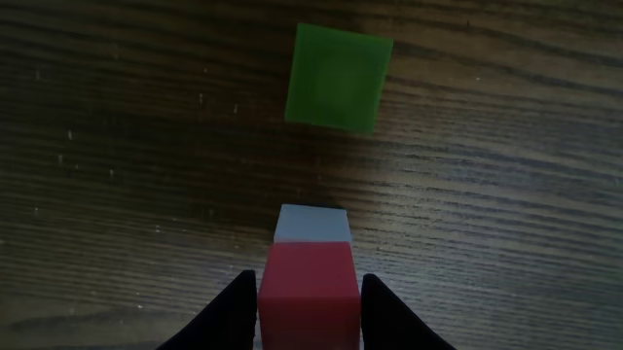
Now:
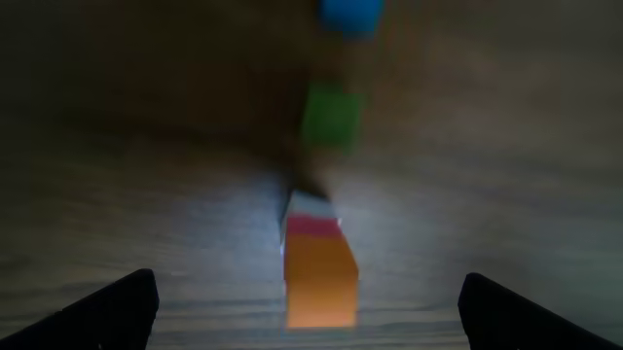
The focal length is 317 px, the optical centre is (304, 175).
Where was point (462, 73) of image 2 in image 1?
[563, 0]
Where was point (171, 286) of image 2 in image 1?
[142, 323]
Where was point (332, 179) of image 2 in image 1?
[347, 181]
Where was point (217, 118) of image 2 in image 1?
[173, 99]
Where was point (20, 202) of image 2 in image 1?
out of view
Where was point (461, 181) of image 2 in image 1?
[552, 178]
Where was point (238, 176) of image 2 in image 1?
[211, 182]
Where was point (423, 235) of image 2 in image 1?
[488, 259]
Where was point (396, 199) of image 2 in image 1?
[446, 208]
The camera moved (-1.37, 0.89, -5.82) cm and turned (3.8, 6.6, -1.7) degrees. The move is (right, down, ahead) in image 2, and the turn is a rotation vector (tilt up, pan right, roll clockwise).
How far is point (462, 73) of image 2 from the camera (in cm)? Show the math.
In image 1: (563, 0)
Lens distortion: small
With the camera's turn undone = (563, 0) rotated by (-3.8, -6.6, 1.7) degrees = (505, 45)
Disparity in x = 505 - 462 = 43 px
Pixels from centre = 505 - 304 = 201 px
Depth = (focal length * move right - pixels from centre * move ahead) / disparity = (317 * (-1.37) - 201 * (-5.82)) / 43 = (-434.29 - (-1169.82)) / 43 = 735.53 / 43 = 17.1 cm
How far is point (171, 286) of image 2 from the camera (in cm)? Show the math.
In image 1: (142, 323)
Lens distortion: small
With the camera's turn undone = (142, 323) rotated by (-3.8, -6.6, 1.7) degrees = (81, 355)
Disparity in x = 81 - 171 = -90 px
Pixels from centre = 81 - 304 = -223 px
Depth = (focal length * move right - pixels from centre * move ahead) / disparity = (317 * (-1.37) - (-223) * (-5.82)) / (-90) = (-434.29 - 1297.86) / (-90) = -1732.15 / (-90) = 19.2 cm
